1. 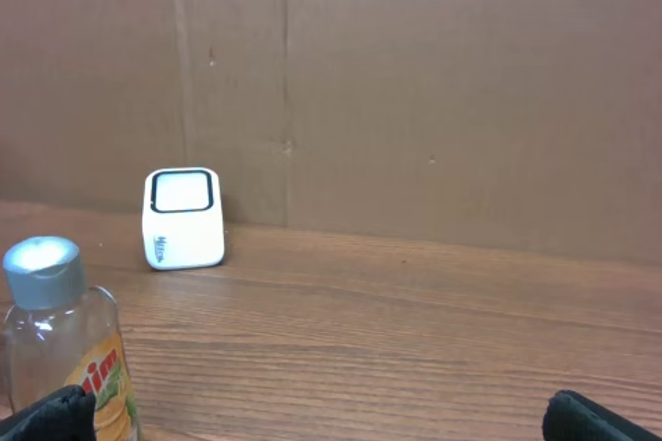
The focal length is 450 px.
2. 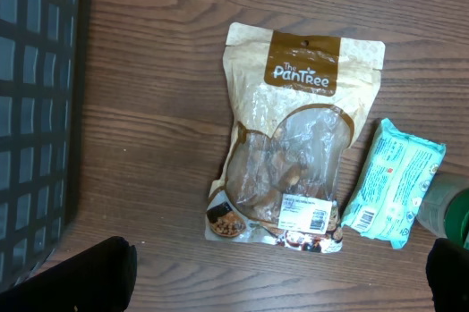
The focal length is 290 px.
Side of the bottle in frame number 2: right.
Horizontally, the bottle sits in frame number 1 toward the left.
